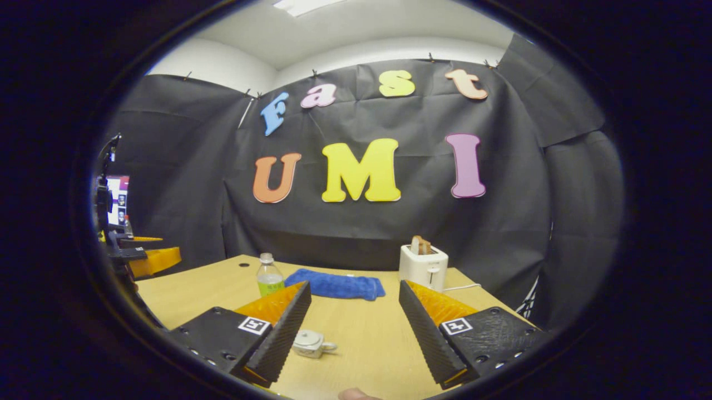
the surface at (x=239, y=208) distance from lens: 38 in
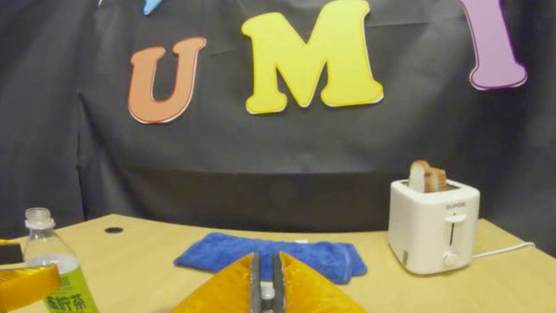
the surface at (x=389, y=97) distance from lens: 26 in
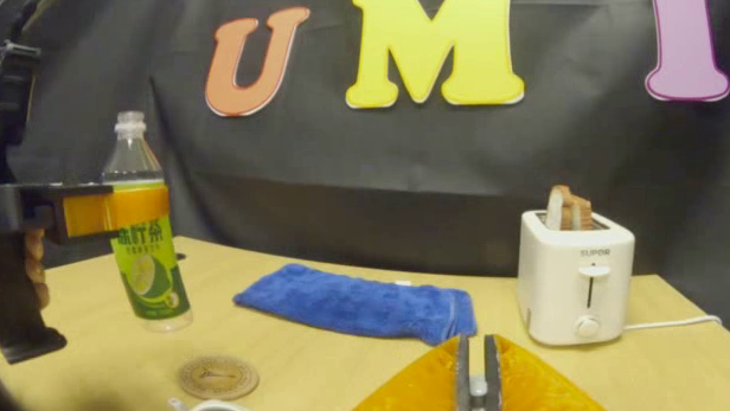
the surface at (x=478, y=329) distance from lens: 20 in
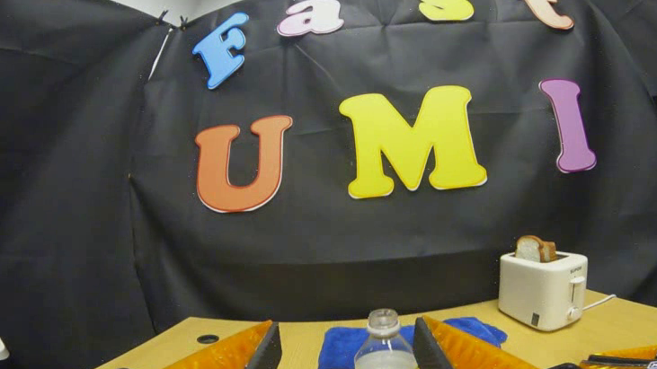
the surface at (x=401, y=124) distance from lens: 24 in
